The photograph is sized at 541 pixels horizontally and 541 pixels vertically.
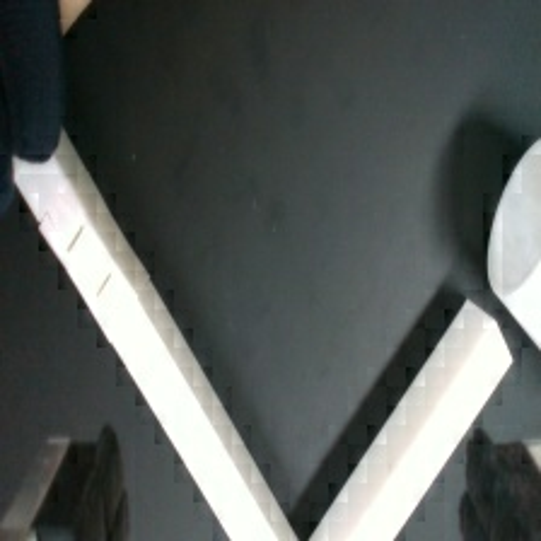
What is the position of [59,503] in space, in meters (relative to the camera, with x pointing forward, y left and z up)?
(0.067, 0.038, -0.023)

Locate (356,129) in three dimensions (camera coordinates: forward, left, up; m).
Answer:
(0.245, -0.053, 0.050)

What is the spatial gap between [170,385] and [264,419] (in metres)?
0.070

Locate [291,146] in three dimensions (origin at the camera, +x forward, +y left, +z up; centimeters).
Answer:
(24.2, -1.1, 4.3)

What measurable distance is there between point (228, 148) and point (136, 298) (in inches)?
2.94

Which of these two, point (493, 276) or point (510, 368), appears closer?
point (493, 276)

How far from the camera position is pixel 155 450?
0.256 meters

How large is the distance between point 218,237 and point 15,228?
12.1cm

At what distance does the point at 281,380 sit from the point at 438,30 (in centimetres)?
16.3

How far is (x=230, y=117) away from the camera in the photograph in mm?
236

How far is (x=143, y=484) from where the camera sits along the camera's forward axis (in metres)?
0.258

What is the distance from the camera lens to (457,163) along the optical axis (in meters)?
0.255

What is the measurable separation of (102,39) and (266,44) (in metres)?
0.096

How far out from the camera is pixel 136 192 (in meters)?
0.236

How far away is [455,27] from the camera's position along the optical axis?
244mm

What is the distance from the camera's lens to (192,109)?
0.766ft

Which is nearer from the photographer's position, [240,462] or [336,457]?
[240,462]

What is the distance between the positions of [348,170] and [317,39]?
5.0 centimetres

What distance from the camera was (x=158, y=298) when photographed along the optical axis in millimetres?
239

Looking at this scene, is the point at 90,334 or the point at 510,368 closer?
the point at 90,334

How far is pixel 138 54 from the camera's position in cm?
22.7
